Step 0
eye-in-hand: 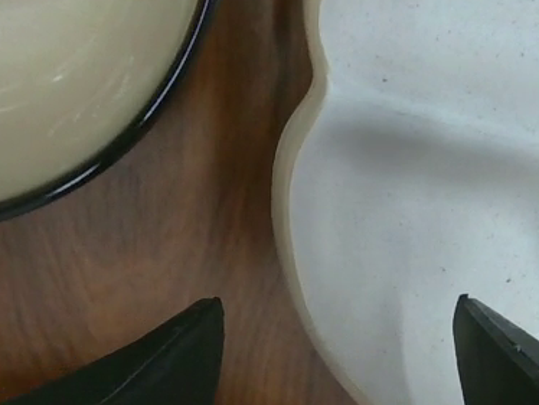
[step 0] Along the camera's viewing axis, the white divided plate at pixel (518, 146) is 0.154 m out.
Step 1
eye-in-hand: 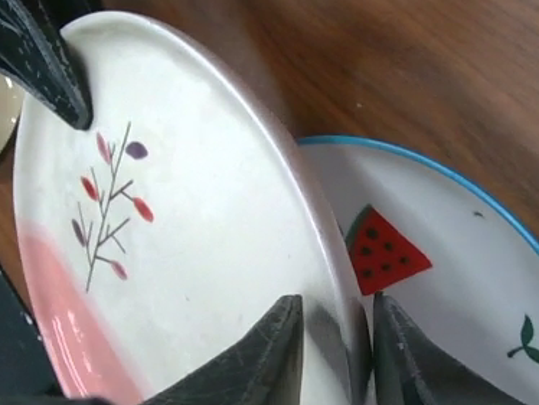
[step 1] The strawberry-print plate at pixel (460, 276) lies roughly 0.059 m from the fingertips.
